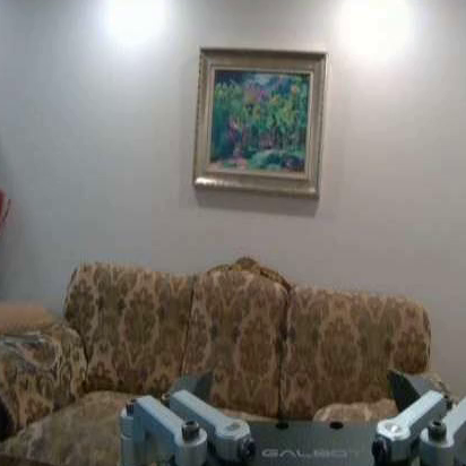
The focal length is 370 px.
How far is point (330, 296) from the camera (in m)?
1.935
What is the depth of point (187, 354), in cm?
196.6
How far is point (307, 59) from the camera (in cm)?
218.3
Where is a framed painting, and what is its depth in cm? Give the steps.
Pixel: (259, 120)
Edges: (196, 119), (321, 126)
Apparent size = √((321 − 196)² + (126 − 119)²) = 125 px
Physical size ≈ 77.1 cm
Depth = focal length × physical size / apparent size = 370 × 77.1 / 125 = 228.2 cm
